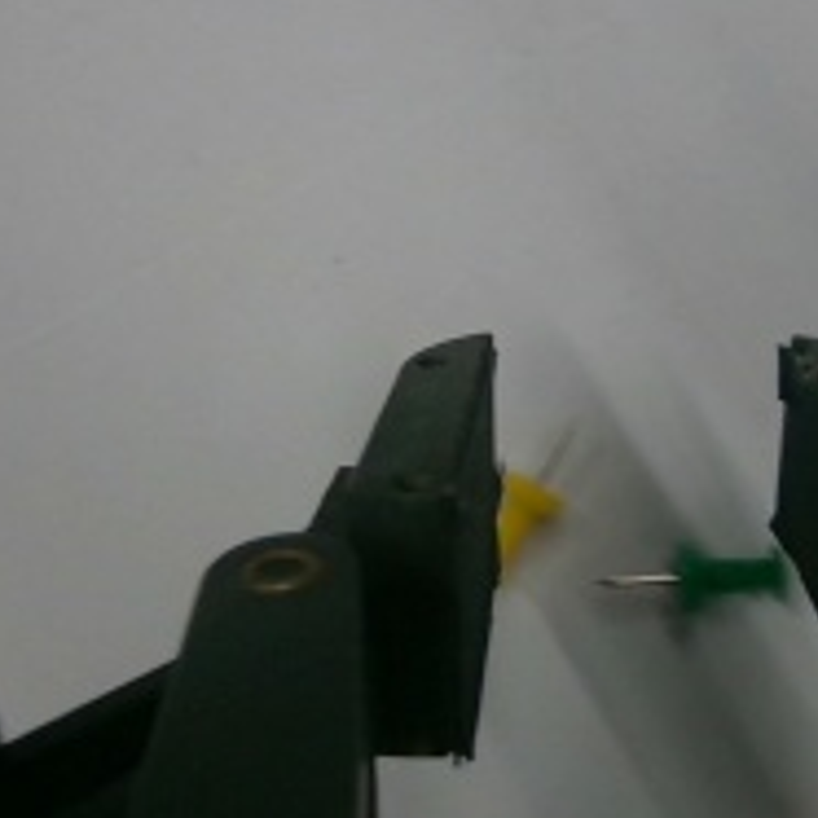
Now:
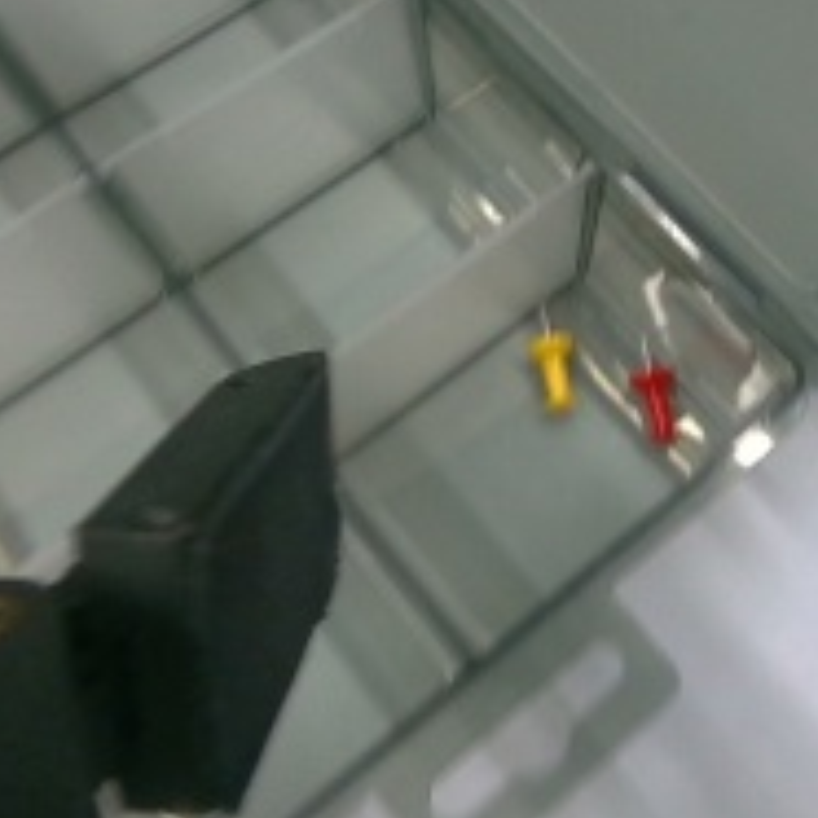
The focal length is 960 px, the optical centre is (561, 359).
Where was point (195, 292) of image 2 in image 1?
out of view
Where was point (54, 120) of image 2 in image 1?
out of view
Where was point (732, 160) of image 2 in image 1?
out of view
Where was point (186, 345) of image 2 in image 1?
out of view
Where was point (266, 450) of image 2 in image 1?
on the gripper
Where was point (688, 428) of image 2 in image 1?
out of view
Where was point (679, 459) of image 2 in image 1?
out of view
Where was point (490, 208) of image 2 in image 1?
out of view
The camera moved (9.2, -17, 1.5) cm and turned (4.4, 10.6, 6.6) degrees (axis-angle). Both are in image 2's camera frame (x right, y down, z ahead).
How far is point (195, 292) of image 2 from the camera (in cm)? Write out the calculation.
Same point in image 1: out of view, so can't triangulate
Depth by eye ≈ 18.6 cm
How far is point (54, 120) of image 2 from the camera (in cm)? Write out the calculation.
Same point in image 1: out of view, so can't triangulate
Depth by eye ≈ 19.8 cm
